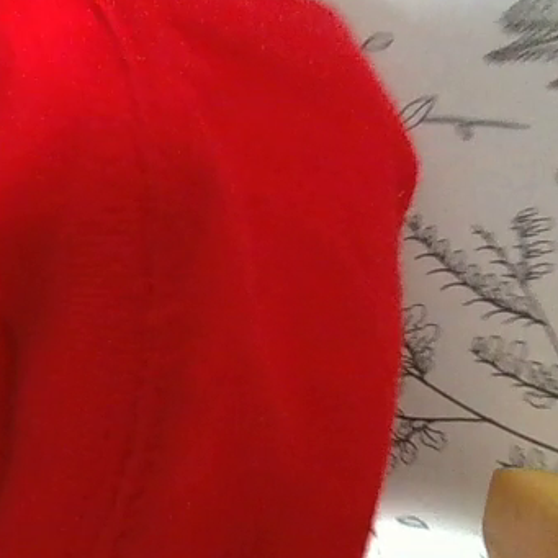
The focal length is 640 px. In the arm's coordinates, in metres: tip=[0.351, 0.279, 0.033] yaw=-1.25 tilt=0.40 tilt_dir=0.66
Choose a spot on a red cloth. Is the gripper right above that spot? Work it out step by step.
Red cloth: pixel (43, 195)
Going straight down, the gripper lands at: (210, 503)
Gap right in the image ≈ -0.020 m
Gap up in the image ≈ 0.046 m
Image right, in the arm's axes = (cos(yaw), sin(yaw)) = (cos(-1.25), sin(-1.25)) = (0.315, -0.949)
Image up, in the arm's axes = (-sin(yaw), cos(yaw)) = (0.949, 0.315)
Move = gap right × image right + gap up × image up = -0.020 × (0.315, -0.949) + 0.046 × (0.949, 0.315) = (0.037, 0.033) m
Target = tip + move = (0.351, 0.279) + (0.037, 0.033) = (0.388, 0.312) m
Length of the move = √(0.037² + 0.033²) = 0.050 m
Lined up (within 0.02 m)? 0.050 ≥ 0.02, so no
